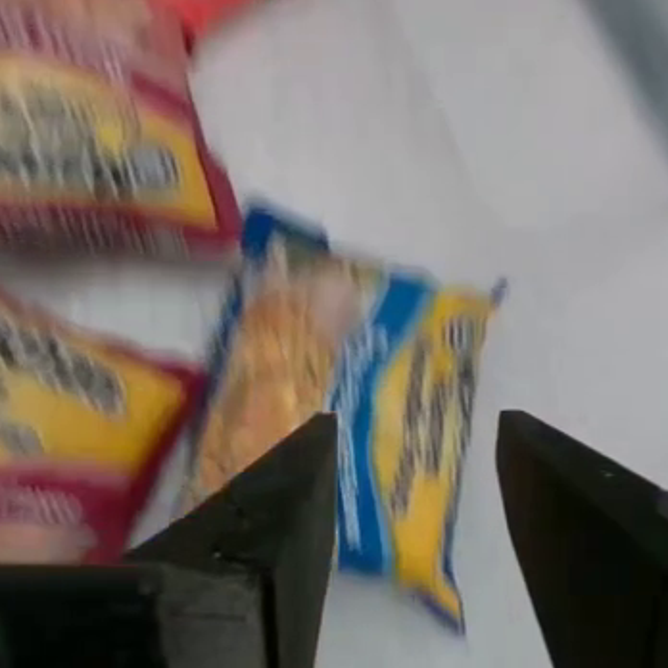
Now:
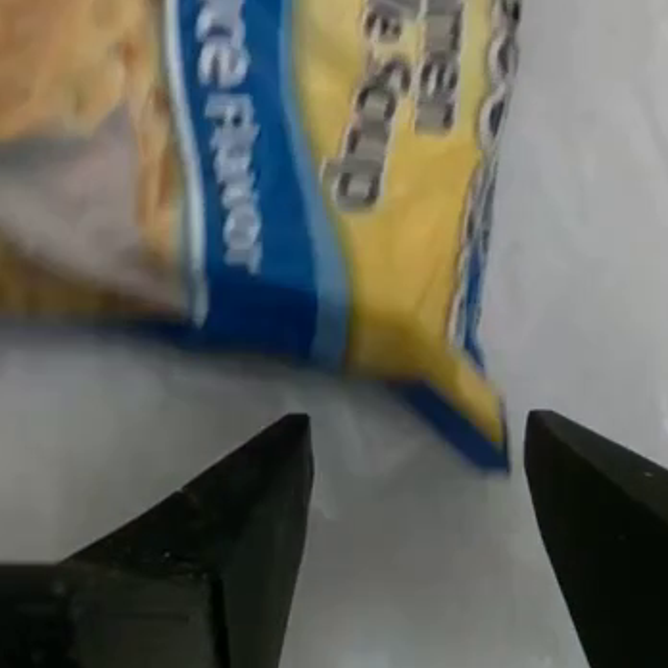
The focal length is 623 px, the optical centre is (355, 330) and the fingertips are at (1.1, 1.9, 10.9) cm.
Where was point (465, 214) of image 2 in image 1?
[444, 511]
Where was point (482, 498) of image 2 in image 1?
[451, 649]
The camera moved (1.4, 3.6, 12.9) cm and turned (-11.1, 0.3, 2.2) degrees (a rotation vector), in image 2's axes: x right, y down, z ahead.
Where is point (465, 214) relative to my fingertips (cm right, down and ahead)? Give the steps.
Match in image 1: (444, 511)
Lens distortion: small
Without the rotation = (444, 511) rotated by (11.1, -0.3, -2.2) degrees = (442, 382)
Disparity in y = 382 - 214 = 168 px
Pixels from centre = 382 - 330 = 52 px
Depth = (focal length * move down - pixels from centre * move ahead) / disparity = (623 * 3.6 - 52 * 12.9) / 168 = (2242.8 - 670.8) / 168 = 1572 / 168 = 9.4 cm
Right of the camera = (x - centre x) * depth / focal length = (465 - 355) * 9.4 / 623 = 1.7 cm
Down from the camera = (y - centre y) * depth / focal length = (214 - 330) * 9.4 / 623 = -1.8 cm
From the fingertips = (right, down, depth) - fingertips = (1.7, -1.8, 9.4) - (1.1, 1.9, 10.9) = (0.6, -3.7, -1.5) cm
Would closing now pinch that exact spot? no
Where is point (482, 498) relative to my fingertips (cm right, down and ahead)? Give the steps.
Match in image 1: (451, 649)
Lens distortion: small, but the point shifts too little to triangulate reliably
Depth by eye: about 11.4 cm
Right of the camera = (x - centre x) * depth / focal length = (482 - 355) * 11.4 / 623 = 2.3 cm
Down from the camera = (y - centre y) * depth / focal length = (498 - 330) * 11.4 / 623 = 3.1 cm
From the fingertips = (right, down, depth) - fingertips = (2.3, 3.1, 11.4) - (1.1, 1.9, 10.9) = (1.2, 1.2, 0.5) cm
Would closing now pinch that exact spot? maybe
